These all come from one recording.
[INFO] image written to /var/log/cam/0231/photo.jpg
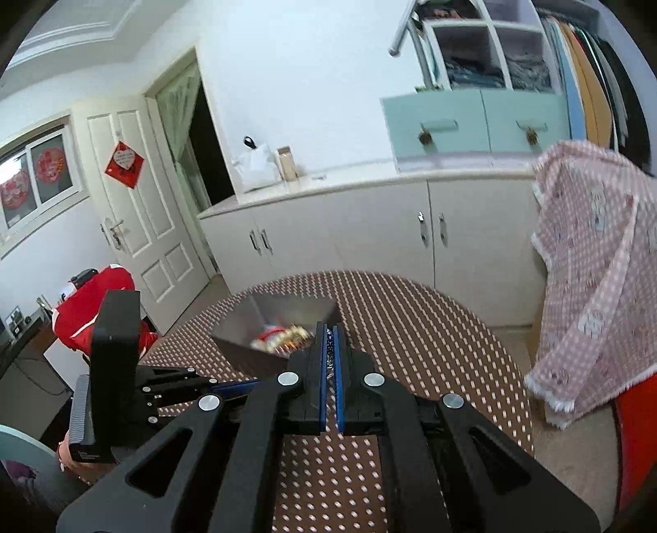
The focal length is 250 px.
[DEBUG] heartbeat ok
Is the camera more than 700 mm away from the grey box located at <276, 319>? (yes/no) No.
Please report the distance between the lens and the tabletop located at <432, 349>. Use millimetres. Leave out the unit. 266
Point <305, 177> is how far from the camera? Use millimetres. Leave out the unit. 1263
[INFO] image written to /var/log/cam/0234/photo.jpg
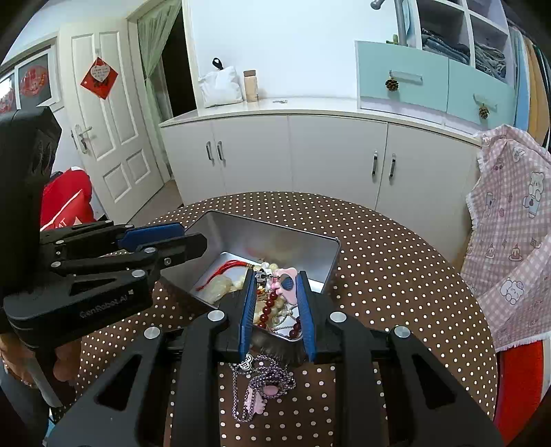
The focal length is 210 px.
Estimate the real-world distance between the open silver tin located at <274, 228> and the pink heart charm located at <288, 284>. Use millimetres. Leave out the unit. 54
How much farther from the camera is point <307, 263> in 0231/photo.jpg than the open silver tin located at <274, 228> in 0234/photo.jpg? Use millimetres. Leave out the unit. 925
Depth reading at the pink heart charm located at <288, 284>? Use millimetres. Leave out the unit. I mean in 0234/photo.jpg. 196
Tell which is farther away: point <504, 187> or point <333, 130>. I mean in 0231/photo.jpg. point <333, 130>
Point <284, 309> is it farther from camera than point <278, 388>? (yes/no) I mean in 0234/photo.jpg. Yes.
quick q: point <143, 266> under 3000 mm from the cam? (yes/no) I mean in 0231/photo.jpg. Yes.
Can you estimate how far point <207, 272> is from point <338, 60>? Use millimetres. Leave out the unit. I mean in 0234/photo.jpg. 1152
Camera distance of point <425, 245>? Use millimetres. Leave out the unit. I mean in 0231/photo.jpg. 879
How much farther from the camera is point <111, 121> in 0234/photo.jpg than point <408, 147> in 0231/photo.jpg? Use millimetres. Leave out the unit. 442
